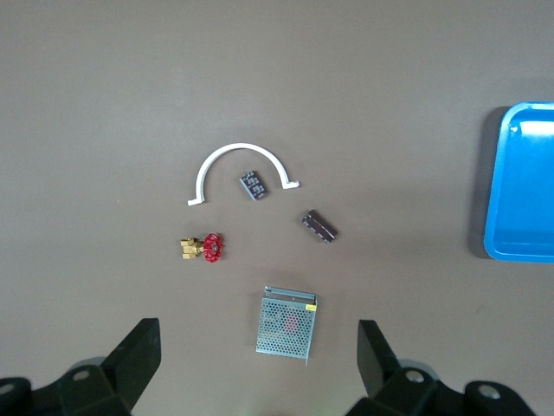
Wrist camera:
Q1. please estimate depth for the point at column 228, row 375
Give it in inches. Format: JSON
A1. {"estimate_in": 26.8}

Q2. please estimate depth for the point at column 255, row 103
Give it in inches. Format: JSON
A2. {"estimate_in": 23.0}

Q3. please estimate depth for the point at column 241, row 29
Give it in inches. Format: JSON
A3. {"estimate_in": 22.2}

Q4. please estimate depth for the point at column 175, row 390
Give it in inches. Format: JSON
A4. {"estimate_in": 27.3}

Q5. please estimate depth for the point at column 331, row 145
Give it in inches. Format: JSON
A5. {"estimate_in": 23.2}

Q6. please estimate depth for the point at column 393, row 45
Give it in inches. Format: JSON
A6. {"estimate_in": 21.8}

